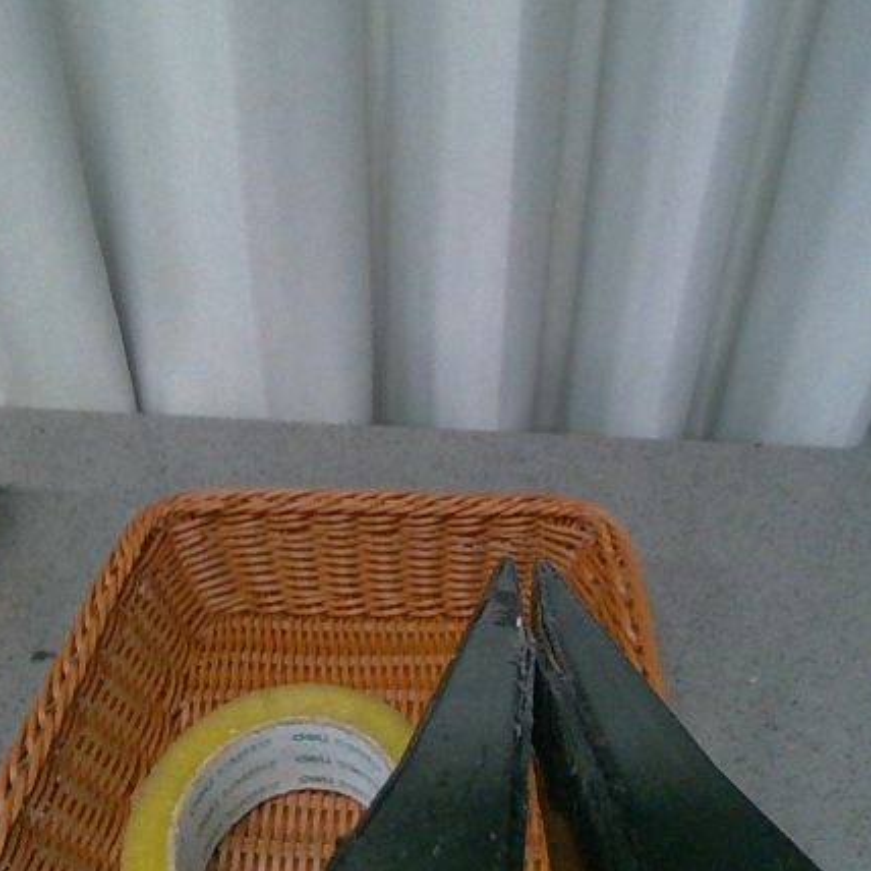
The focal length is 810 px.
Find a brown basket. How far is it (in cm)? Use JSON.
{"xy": [224, 595], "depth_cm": 41.5}
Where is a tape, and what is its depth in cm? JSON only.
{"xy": [287, 737], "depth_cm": 31.1}
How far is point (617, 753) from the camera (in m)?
0.067
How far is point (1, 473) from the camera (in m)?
0.540
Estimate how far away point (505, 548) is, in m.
0.411
